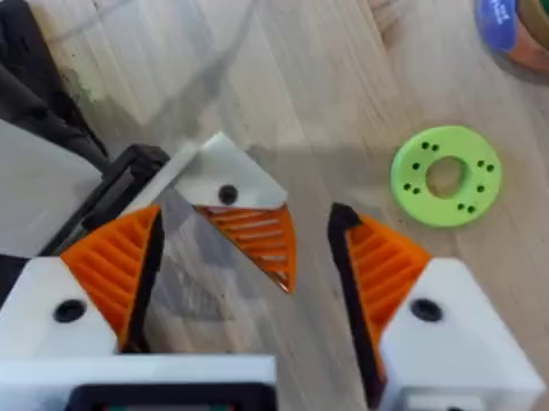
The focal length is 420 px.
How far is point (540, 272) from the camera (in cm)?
37.8
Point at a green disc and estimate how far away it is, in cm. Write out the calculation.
Position in the image: (445, 174)
Edges: (409, 139), (483, 212)
Span in the image = sqrt((483 - 409)**2 + (212 - 139)**2) = 104 px
True span ~ 8.9 cm
Depth = focal length * true span / span in the image = 420 * 8.9 / 104 = 35.9 cm
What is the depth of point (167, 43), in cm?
38.9
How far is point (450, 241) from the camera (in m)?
0.38
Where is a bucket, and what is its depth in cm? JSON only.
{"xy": [542, 29], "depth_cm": 27.1}
